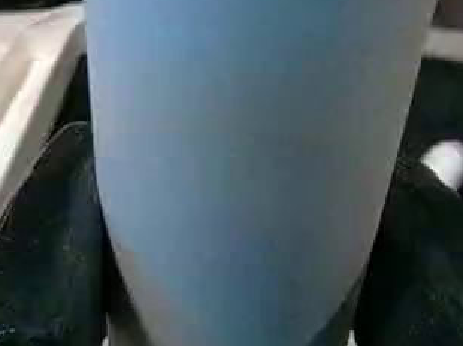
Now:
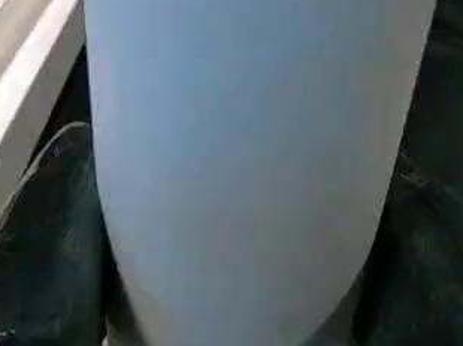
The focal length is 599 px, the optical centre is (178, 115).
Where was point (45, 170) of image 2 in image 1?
on the gripper
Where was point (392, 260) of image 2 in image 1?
on the gripper
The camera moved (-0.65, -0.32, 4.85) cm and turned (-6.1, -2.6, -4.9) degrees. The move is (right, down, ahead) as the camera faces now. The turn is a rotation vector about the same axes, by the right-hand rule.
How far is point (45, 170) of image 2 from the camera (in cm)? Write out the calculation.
Same point in image 1: it moves with the camera, so can't triangulate
Depth by eye ~ 7.1 cm
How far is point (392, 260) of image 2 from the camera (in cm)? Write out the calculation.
Same point in image 1: it moves with the camera, so can't triangulate
Depth by eye ~ 6.9 cm
